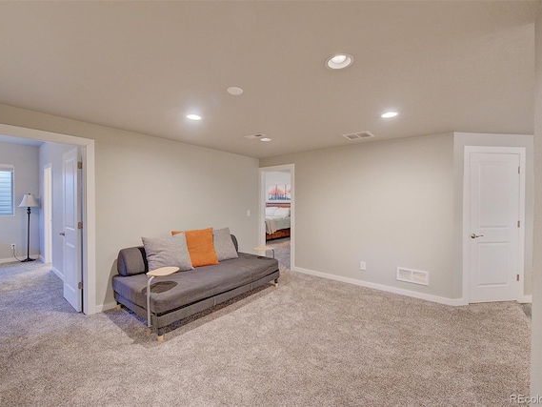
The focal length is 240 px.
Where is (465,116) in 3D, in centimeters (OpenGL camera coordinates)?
(208, 93, -265)

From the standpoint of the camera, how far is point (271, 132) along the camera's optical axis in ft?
10.6

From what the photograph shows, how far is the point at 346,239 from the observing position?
4.08 meters

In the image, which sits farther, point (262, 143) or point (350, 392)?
point (262, 143)

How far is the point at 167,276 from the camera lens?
9.64 ft

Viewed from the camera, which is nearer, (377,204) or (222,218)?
(377,204)

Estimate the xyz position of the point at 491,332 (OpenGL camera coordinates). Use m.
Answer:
(2.26, -1.32, -2.55)

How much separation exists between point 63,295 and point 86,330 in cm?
136

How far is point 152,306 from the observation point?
7.59 feet

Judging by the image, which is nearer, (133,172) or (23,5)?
(23,5)

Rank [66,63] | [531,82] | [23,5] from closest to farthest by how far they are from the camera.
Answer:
[23,5]
[66,63]
[531,82]

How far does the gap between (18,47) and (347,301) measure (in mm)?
3858

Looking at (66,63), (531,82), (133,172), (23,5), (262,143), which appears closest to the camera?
(23,5)

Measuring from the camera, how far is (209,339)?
234cm

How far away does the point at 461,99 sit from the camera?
87.0 inches

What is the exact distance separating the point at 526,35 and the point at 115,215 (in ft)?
13.0

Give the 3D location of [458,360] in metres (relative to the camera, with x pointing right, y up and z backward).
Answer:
(1.57, -1.32, -2.08)

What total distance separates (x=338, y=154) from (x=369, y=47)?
2.74 metres

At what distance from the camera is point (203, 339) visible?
2.34 meters

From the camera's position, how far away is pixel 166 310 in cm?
234

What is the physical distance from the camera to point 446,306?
125 inches

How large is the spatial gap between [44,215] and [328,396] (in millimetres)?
6411

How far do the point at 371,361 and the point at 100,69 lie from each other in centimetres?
305
